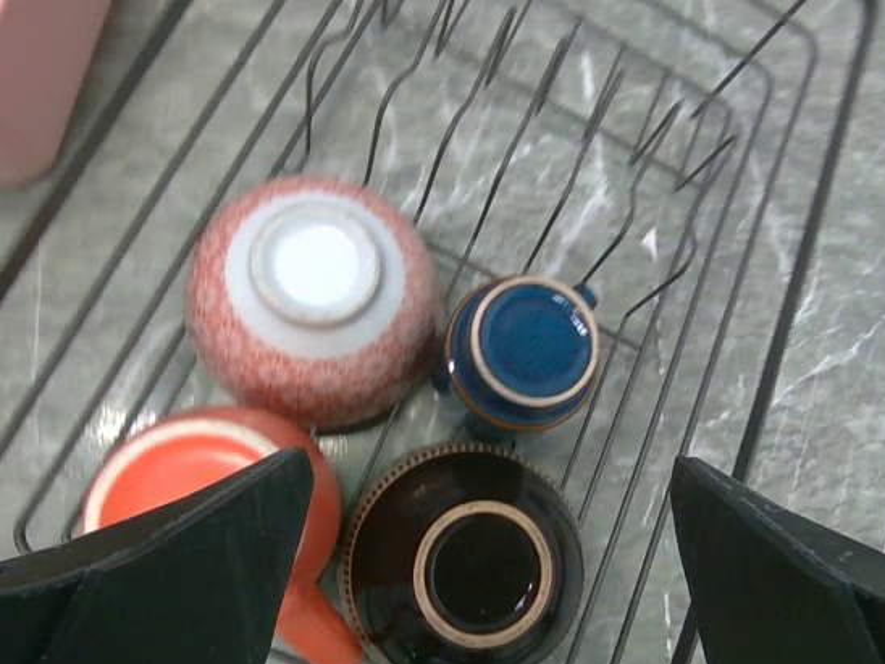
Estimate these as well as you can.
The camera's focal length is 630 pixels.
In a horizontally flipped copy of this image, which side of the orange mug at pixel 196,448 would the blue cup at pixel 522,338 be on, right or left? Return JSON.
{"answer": "left"}

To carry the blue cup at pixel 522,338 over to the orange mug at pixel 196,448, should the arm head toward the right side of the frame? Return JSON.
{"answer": "no"}

